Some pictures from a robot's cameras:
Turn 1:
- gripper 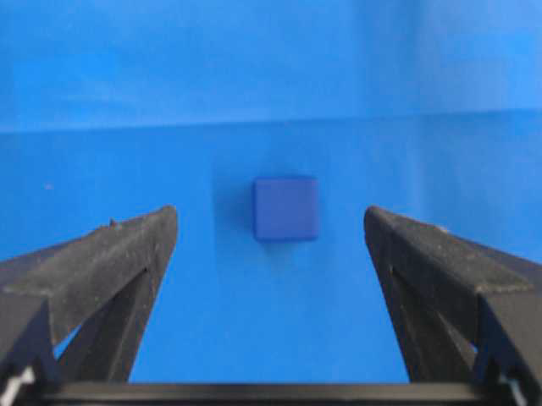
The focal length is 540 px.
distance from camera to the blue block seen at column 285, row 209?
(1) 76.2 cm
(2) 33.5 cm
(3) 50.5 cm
(2) 33.5 cm
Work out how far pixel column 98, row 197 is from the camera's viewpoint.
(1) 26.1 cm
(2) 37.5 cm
(2) 37.5 cm
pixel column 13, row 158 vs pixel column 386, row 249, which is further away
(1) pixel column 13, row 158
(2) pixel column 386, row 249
(1) pixel column 13, row 158
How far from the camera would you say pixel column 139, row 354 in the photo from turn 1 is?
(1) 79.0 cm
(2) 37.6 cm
(2) 37.6 cm
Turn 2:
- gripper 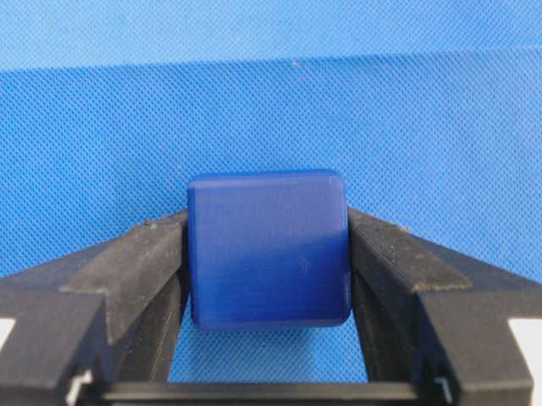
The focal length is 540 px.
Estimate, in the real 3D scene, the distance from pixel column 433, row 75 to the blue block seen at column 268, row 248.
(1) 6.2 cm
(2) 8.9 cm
(2) 8.9 cm
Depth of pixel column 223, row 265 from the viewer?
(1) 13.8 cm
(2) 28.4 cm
(1) 13.8 cm
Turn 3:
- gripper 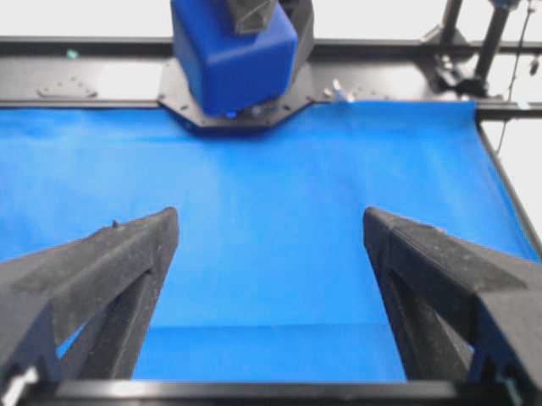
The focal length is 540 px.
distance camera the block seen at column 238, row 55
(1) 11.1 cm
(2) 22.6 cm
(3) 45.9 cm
(3) 45.9 cm
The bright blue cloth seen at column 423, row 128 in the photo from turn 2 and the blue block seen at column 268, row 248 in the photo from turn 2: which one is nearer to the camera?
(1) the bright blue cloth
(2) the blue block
(2) the blue block
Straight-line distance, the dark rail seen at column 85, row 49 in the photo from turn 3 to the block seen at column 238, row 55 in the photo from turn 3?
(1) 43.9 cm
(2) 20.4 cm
(1) 43.9 cm
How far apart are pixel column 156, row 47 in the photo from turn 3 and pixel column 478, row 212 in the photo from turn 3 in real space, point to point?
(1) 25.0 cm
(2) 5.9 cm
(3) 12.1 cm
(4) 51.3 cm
(4) 51.3 cm
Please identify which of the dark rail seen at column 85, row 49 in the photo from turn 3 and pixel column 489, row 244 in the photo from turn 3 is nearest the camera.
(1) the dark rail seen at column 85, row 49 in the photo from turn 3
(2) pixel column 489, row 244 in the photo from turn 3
(2) pixel column 489, row 244 in the photo from turn 3
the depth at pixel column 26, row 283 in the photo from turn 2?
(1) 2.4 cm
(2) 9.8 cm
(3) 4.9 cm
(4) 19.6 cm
(2) 9.8 cm
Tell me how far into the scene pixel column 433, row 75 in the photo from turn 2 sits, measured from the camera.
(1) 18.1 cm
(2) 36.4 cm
(1) 18.1 cm
